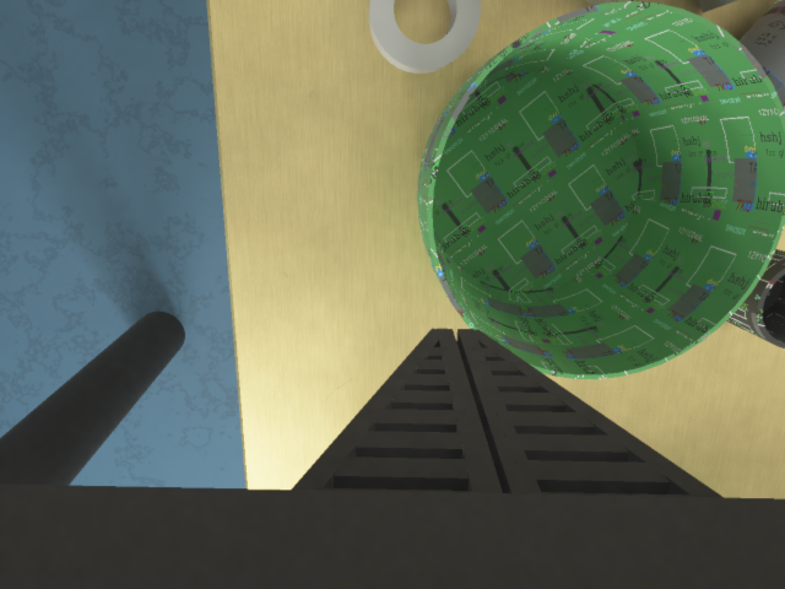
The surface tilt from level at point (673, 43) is 88 deg.
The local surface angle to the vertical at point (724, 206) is 3 deg.
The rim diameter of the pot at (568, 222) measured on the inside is 6 in.
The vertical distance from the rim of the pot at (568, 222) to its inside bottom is 4 in.
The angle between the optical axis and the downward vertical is 16 deg.
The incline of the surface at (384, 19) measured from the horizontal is 0 deg.
